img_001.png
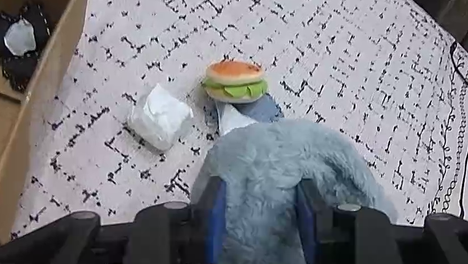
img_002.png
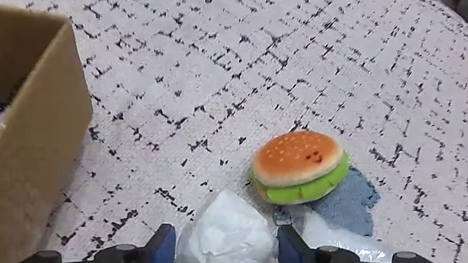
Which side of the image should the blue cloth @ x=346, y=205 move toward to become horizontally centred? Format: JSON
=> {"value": "left"}
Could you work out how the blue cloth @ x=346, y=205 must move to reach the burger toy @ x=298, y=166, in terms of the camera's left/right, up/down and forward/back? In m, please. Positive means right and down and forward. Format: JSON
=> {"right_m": -0.034, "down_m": -0.025, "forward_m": -0.013}
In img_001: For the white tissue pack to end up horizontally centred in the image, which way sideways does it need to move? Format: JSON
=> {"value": "right"}
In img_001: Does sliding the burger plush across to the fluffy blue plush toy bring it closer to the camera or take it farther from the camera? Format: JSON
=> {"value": "closer"}
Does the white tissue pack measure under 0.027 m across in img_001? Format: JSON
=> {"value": false}
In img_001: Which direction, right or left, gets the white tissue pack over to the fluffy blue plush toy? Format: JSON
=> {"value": "right"}
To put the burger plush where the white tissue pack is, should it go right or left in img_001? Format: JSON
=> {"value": "left"}
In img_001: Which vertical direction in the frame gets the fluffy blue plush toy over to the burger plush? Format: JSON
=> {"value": "up"}
